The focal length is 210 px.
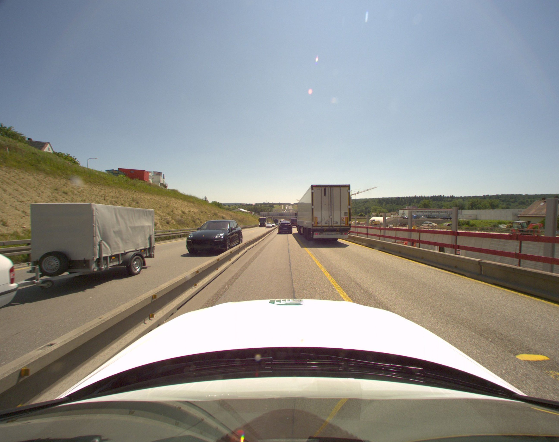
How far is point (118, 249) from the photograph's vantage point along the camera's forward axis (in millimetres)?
5718

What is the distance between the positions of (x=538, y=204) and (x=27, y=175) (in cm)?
9912

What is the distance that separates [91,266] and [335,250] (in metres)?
9.63

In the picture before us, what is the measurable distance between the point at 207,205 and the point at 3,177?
45486 millimetres

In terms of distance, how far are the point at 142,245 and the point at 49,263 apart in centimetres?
283

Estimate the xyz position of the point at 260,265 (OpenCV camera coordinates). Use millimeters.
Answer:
(-815, 1575, 7337)

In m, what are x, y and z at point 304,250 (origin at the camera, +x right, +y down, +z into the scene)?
(1.11, 1.59, 11.12)

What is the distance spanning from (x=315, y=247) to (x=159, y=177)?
264 feet

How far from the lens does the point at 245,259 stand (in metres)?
8.56

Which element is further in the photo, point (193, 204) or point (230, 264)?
point (193, 204)

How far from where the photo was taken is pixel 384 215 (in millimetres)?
23855

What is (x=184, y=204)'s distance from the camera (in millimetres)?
43655

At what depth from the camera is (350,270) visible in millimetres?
6562

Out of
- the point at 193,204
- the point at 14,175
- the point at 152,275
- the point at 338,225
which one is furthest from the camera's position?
the point at 193,204

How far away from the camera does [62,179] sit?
20130mm

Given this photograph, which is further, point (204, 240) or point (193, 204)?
point (193, 204)

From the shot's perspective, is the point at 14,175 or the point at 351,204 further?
the point at 14,175

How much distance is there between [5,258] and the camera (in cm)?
343

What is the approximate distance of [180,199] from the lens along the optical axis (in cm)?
4548

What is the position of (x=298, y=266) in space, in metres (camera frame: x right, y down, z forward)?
(0.50, 1.54, 7.01)

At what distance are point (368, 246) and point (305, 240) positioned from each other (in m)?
5.19

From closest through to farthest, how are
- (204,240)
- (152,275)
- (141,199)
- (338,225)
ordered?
(152,275)
(204,240)
(338,225)
(141,199)

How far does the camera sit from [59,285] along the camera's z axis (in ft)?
13.4
